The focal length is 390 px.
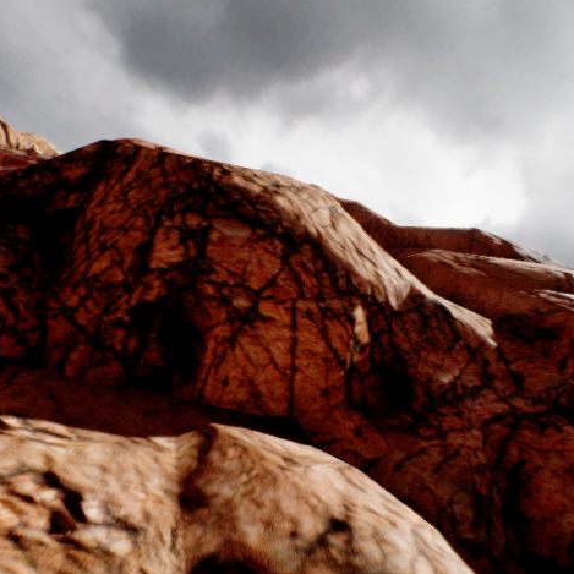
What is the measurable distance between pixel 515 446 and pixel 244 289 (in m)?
7.52

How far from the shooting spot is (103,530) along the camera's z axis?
4335 millimetres

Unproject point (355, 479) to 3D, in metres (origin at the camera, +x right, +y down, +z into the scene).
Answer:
(1.11, 3.12, 6.17)

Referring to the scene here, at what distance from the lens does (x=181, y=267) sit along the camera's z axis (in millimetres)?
8371

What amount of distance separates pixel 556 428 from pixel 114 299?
10933 millimetres

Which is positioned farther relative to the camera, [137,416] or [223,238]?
[223,238]

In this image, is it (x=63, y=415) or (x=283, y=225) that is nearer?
(x=63, y=415)

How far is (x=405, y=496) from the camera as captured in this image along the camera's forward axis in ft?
26.4

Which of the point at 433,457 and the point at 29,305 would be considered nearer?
the point at 29,305

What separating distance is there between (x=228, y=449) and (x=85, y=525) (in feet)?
7.73

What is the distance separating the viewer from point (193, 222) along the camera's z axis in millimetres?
8768

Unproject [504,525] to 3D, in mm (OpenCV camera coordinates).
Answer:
(4825, 5297, 8372)

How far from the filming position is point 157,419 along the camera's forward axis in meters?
6.99

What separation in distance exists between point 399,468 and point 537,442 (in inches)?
153

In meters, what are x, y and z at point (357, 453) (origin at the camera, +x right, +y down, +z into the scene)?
(1.57, 3.70, 8.48)

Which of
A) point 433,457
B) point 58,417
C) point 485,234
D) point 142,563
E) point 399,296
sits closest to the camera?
point 142,563

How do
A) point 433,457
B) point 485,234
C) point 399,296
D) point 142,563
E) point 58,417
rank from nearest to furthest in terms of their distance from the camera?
1. point 142,563
2. point 58,417
3. point 433,457
4. point 399,296
5. point 485,234

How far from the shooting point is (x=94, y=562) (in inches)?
154

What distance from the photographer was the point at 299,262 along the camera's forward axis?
9095mm

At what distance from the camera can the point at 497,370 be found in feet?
34.6

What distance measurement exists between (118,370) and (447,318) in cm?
844

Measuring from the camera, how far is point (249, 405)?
823cm

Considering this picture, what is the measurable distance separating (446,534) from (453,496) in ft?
2.65
